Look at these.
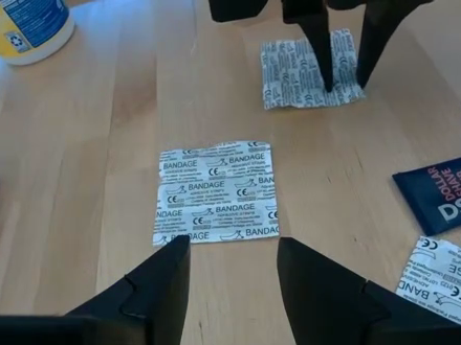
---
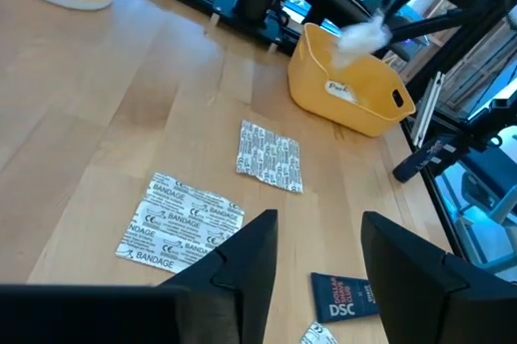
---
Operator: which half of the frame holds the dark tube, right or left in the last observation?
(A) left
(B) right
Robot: (B)
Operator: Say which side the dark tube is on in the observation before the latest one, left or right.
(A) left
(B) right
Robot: (B)
